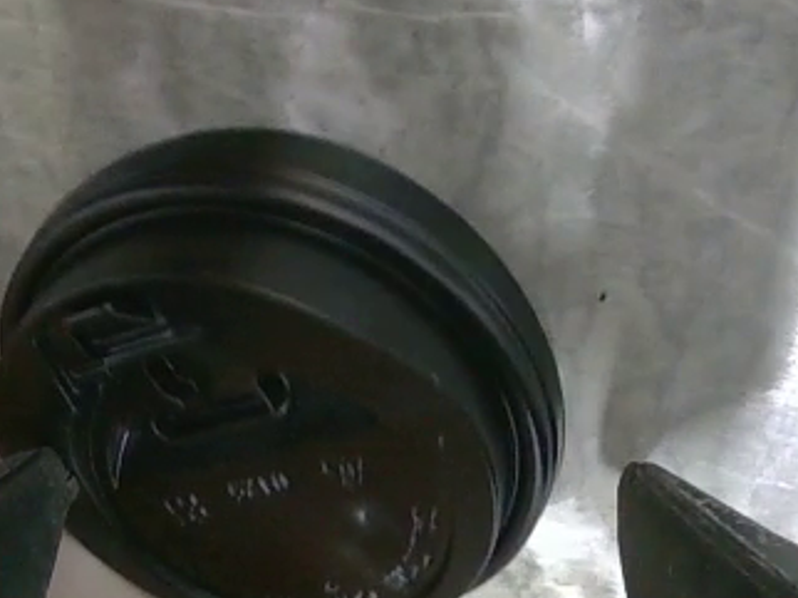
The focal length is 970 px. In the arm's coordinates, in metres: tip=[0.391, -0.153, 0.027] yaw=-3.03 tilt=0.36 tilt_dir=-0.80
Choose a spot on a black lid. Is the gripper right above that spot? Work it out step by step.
Black lid: pixel (281, 420)
Spot straight below the gripper: (337, 479)
Error right in the image ≈ -0.005 m
Error up in the image ≈ 0.018 m
Image right, in the arm's axes = (cos(yaw), sin(yaw)) = (cos(-3.03), sin(-3.03)) = (-0.994, -0.111)
Image up, in the arm's axes = (-sin(yaw), cos(yaw)) = (0.111, -0.994)
Move = error right · image right + error up · image up = -0.005 · (-0.994, -0.111) + 0.018 · (0.111, -0.994) = (0.007, -0.017) m
New position = tip + move = (0.391, -0.153) + (0.007, -0.017) = (0.398, -0.170) m
Distance to move = √(0.007² + (-0.017)²) = 0.018 m
Lined up (within 0.02 m)? 0.018 < 0.02, so yes
